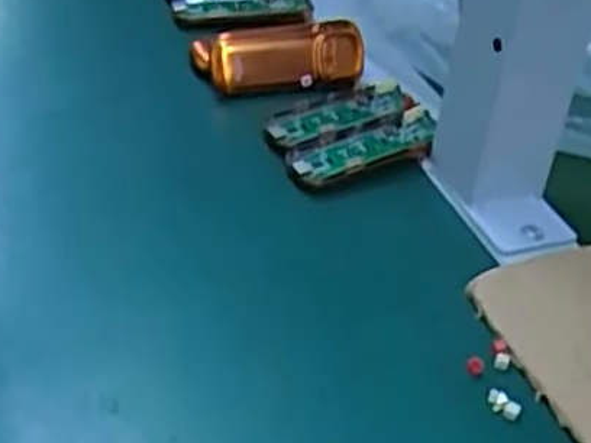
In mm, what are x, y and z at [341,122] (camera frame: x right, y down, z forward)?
(23, -49, 479)

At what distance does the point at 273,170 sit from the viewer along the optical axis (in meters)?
0.456

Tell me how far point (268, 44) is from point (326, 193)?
111 mm

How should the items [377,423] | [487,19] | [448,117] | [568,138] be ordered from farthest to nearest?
1. [568,138]
2. [448,117]
3. [487,19]
4. [377,423]

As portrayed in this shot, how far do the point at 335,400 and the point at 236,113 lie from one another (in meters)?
0.189

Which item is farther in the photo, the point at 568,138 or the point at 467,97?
the point at 568,138

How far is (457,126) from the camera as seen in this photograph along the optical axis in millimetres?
448

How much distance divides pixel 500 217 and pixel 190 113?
6.44 inches

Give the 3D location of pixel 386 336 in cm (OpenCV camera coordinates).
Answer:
(3.5, 4.4, 37.6)

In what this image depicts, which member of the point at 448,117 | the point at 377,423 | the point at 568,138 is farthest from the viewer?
the point at 568,138

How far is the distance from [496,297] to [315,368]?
0.284 ft

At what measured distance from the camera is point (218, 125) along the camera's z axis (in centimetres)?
47.9

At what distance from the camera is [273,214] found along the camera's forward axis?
428mm

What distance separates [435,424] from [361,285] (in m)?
0.067

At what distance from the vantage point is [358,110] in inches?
19.26

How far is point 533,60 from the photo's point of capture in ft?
1.335

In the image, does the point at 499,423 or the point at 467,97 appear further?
the point at 467,97

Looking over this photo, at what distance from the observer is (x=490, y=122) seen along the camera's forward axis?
426 millimetres

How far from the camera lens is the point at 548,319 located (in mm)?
383

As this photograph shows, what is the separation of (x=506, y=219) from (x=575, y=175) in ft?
0.277

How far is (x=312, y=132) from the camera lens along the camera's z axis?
1.542 feet

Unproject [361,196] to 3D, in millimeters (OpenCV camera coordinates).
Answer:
(30, -12, 448)

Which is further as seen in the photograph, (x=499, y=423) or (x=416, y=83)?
(x=416, y=83)
